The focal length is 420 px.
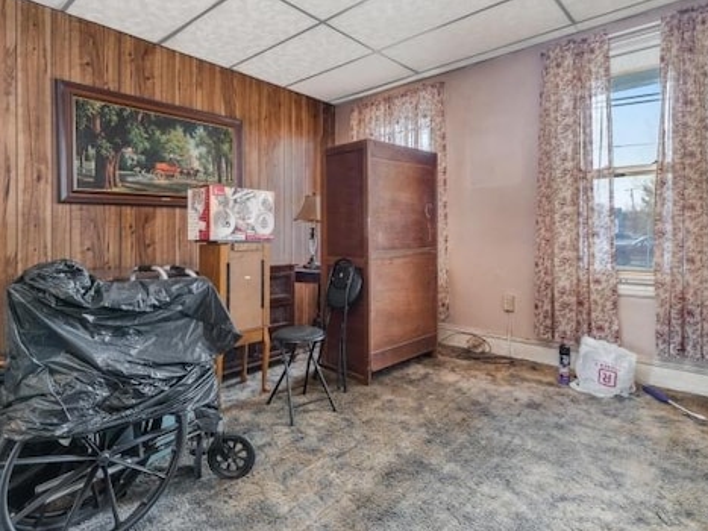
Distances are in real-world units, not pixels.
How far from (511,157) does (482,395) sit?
2.07 metres

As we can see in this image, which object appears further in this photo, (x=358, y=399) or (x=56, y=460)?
(x=358, y=399)

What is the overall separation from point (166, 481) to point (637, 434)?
8.05 ft

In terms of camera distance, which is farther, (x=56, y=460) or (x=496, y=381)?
(x=496, y=381)

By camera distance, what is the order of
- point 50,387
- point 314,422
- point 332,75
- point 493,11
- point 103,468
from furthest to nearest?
1. point 332,75
2. point 493,11
3. point 314,422
4. point 103,468
5. point 50,387

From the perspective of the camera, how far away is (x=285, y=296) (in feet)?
12.0

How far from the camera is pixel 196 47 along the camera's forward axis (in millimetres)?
3303

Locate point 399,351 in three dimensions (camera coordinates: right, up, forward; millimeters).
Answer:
(350, -681, 3382)

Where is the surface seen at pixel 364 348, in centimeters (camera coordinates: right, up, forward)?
(7, -61, 312)

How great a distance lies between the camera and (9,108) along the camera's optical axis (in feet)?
8.32

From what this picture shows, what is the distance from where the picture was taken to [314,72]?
12.9 feet

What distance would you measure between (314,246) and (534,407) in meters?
2.66

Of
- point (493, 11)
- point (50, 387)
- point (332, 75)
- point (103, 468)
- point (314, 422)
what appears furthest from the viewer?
point (332, 75)

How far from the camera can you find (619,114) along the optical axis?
3342 millimetres

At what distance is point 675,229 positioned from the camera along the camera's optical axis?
3.00 metres

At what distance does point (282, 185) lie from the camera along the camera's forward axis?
4383 mm

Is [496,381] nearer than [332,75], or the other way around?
[496,381]

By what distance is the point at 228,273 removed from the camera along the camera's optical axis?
276cm

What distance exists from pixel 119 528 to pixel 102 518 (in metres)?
0.18

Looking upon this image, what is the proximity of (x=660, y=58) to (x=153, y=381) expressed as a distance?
3.76 meters

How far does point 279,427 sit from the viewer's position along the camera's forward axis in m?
2.42

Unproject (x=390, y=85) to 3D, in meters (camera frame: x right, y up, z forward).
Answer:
(0.37, 1.89, 4.38)

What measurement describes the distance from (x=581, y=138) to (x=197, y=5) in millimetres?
2959
